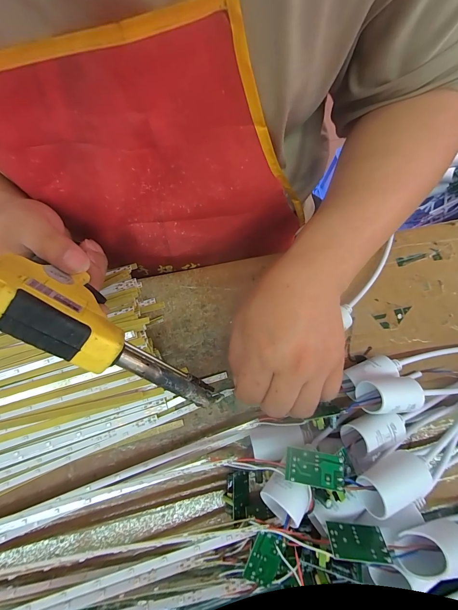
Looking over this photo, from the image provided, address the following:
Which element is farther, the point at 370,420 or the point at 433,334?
the point at 433,334

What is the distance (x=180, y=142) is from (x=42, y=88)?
0.091m

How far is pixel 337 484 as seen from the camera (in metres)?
0.182

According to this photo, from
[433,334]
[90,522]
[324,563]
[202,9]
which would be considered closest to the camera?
[202,9]

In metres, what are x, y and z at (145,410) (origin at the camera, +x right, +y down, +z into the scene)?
(-0.076, 0.096, 0.249)

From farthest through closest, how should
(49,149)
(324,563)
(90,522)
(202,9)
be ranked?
(90,522) > (49,149) > (324,563) > (202,9)

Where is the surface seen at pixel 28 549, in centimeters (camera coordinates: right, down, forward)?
(-16.3, 19.9, 22.3)

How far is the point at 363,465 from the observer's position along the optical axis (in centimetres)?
21.5

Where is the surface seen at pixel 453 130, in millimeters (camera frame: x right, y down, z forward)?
(184, -143, 224)

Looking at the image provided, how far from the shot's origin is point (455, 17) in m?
0.177

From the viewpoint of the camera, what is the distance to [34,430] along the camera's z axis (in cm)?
23.0

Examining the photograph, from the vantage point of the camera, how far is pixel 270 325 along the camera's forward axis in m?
0.193

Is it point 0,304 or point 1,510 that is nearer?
point 0,304

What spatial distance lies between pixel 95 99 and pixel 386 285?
0.299 m

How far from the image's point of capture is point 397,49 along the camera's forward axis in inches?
7.81

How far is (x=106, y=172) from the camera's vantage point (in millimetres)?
212

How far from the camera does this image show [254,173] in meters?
0.239

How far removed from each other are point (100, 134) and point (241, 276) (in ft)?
0.559

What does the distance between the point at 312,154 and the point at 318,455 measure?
0.336m

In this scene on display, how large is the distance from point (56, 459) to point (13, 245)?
0.179 metres

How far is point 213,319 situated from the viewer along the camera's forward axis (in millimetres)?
280

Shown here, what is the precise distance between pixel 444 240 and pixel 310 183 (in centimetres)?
16.8

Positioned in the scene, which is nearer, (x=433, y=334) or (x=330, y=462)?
(x=330, y=462)
